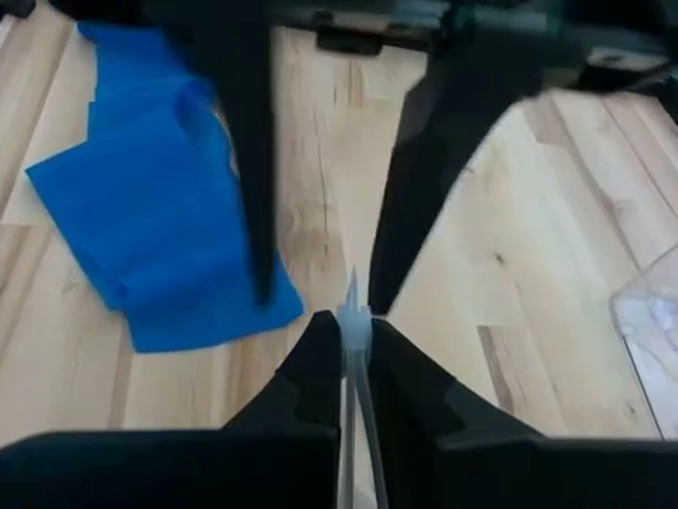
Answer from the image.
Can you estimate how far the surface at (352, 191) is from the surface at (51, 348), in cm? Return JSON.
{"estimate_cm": 22.9}
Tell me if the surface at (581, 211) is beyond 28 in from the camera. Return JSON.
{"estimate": false}
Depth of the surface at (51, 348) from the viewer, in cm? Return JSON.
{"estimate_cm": 23.3}
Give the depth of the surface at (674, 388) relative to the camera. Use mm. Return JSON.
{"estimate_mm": 341}
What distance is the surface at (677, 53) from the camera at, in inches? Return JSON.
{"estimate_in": 4.8}
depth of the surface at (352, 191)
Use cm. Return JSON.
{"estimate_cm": 36.0}
